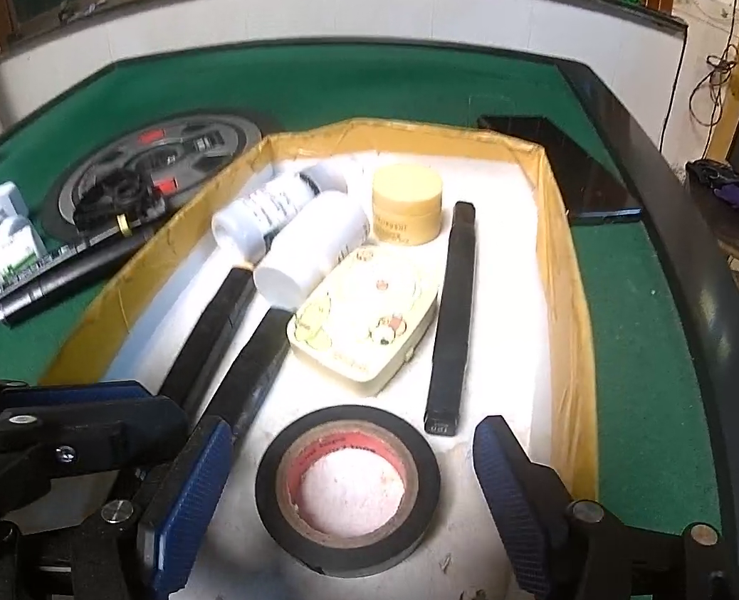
**What is the direct line distance between the surface at (532, 45) and the surface at (352, 551)? [cm] Number only.**
136

**From where this photo was taken, how far away is the surface at (535, 14)? [cm] Number only.**
100

**i need the depth for the surface at (296, 242)
[cm] Number only.**
20

**Less than 9 cm between the lens and the surface at (646, 433)? Write 1 for yes and 0 for no.**
0

**If I'm looking through this camera, how far away is the surface at (352, 551)? [cm] Number only.**
12

